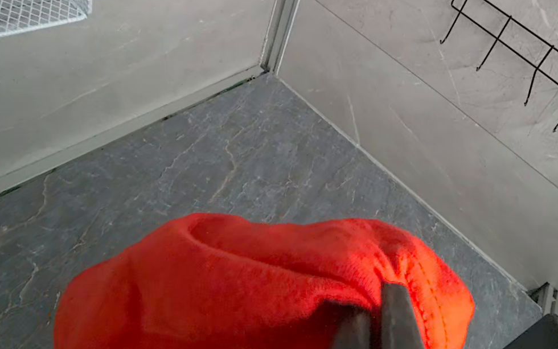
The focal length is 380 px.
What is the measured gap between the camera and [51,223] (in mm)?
588

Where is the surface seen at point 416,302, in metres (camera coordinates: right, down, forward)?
(0.035, 0.030, 0.097)

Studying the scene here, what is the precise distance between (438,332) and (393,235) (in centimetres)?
2.4

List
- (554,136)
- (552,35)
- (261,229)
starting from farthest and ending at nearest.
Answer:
(554,136) → (552,35) → (261,229)

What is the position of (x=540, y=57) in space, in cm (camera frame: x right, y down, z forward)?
(40.2, -16.3, 49.9)

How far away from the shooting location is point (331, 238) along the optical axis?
10.2cm

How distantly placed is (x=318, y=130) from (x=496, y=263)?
1.477 feet

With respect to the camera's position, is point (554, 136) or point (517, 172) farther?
point (517, 172)

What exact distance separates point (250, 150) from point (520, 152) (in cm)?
48.2

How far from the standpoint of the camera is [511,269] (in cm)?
73.5

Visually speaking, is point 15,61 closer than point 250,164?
Yes

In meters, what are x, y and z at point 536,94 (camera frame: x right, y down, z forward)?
(0.413, -0.114, 0.532)

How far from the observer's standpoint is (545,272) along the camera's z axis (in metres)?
0.68

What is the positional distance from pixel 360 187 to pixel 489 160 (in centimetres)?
24.8

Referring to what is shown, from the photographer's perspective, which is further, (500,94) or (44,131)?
(44,131)

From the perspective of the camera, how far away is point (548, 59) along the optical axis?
49.1cm

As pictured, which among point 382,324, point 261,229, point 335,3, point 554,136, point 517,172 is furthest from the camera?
point 335,3

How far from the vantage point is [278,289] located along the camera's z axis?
0.10 m

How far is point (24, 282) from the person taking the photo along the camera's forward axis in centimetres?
54.8

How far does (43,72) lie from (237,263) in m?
0.54

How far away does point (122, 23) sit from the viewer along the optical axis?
1.878ft

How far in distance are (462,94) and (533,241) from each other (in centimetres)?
30.0

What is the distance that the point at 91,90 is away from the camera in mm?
623
